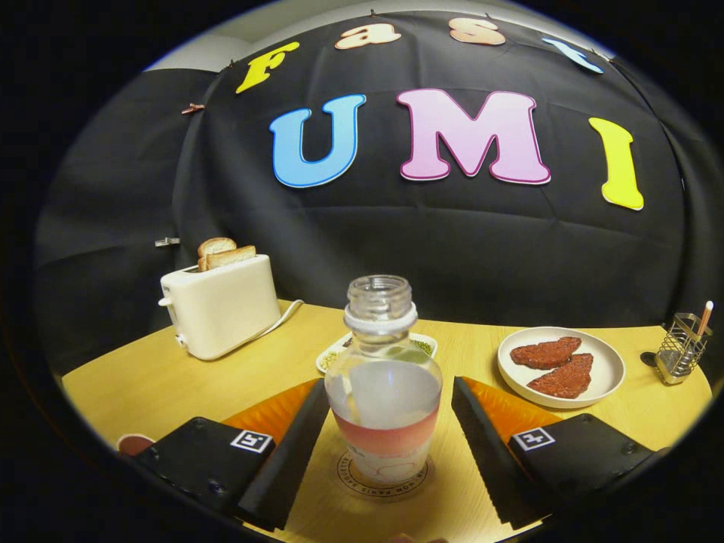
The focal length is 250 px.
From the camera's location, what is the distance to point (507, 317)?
1.549 feet

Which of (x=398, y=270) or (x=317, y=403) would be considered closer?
(x=317, y=403)

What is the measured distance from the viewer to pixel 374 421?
92mm

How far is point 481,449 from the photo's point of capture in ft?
0.23

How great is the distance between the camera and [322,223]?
1.988ft

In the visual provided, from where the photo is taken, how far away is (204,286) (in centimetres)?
33.4

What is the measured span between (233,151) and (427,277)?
81.7 centimetres

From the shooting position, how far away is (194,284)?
0.32 metres

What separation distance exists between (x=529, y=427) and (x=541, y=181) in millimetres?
528

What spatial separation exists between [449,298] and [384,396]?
46.1 cm

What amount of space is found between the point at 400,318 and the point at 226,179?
2.948 feet

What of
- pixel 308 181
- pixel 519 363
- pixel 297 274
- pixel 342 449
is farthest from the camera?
pixel 297 274

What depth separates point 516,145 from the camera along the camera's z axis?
15.13 inches

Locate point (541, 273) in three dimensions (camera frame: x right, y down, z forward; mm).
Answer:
(377, 1, 423)

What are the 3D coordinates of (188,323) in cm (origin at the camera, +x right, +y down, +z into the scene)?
(-28.6, 8.9, 32.0)

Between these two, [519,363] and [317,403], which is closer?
[317,403]

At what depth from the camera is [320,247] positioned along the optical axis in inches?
24.53

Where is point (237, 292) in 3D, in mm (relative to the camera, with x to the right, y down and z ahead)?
(-220, 40, 393)

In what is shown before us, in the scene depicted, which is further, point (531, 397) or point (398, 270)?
point (398, 270)

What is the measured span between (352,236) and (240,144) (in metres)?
0.60

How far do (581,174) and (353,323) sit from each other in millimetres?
592

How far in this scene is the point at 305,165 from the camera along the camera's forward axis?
1.950 ft

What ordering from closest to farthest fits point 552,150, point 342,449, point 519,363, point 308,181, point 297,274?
point 342,449 < point 519,363 < point 552,150 < point 308,181 < point 297,274
